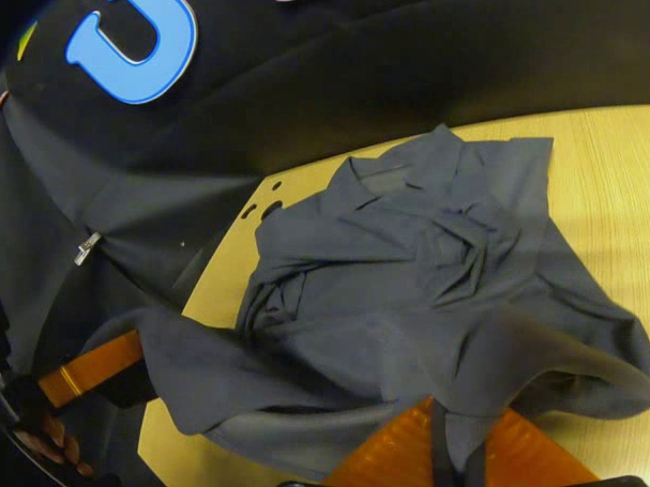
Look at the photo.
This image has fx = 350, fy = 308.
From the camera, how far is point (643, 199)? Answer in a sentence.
Seen from the camera, point (643, 199) lies at a depth of 23.5 cm.
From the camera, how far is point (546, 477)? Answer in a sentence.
Seen from the camera, point (546, 477) lies at a depth of 5.9 cm.
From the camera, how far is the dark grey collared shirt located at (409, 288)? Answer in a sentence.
Seen from the camera, the dark grey collared shirt located at (409, 288) lies at a depth of 34.3 cm.
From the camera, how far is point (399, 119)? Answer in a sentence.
Seen from the camera, point (399, 119) lies at a depth of 50.2 cm.
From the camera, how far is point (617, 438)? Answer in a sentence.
Seen from the camera, point (617, 438) lies at a depth of 13.5 cm.
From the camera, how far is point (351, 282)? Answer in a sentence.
Seen from the camera, point (351, 282) lies at a depth of 40.4 cm.
